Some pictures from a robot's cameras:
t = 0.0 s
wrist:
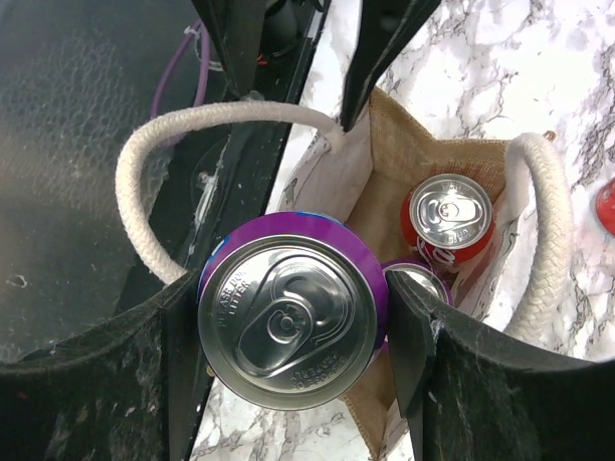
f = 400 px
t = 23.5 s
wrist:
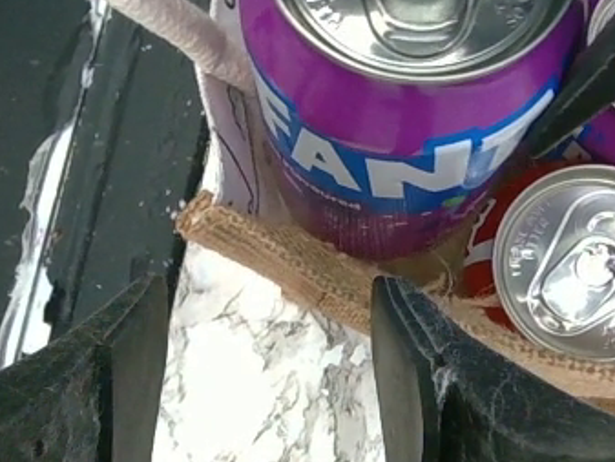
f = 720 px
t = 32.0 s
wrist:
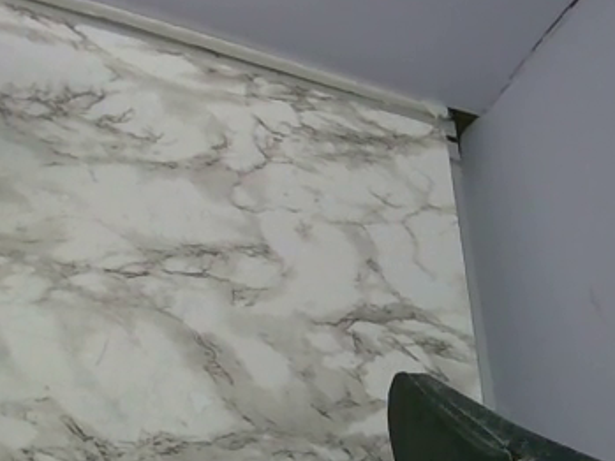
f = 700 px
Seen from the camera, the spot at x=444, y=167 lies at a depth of 65 centimeters.
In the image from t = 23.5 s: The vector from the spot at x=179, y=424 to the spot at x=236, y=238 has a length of 17 centimeters.
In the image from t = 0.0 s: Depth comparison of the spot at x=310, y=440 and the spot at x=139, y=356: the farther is the spot at x=310, y=440.
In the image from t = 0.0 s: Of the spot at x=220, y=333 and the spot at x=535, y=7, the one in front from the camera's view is the spot at x=220, y=333.
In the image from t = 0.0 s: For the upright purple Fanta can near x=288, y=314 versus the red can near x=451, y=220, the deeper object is the red can.
